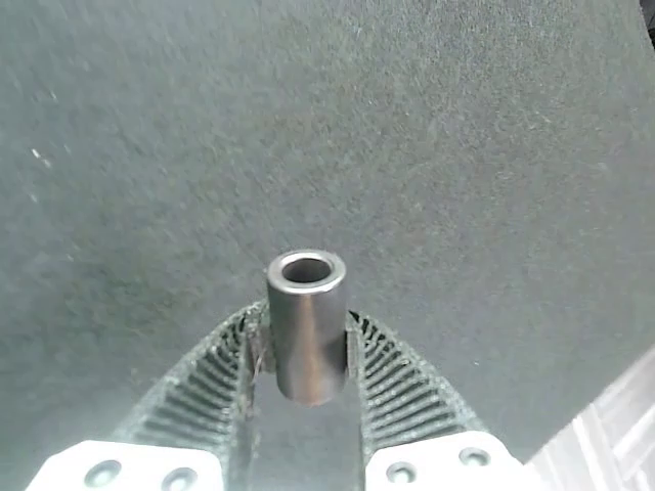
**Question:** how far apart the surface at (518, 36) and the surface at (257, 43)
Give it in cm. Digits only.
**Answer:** 16.7

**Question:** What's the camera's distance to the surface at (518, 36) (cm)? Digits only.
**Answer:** 27.2

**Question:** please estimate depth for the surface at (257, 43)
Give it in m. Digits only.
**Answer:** 0.189

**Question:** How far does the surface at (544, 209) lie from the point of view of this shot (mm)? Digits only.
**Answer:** 261

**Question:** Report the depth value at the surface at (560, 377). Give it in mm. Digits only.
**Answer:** 247

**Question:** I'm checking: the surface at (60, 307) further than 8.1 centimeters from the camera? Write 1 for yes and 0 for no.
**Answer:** 1

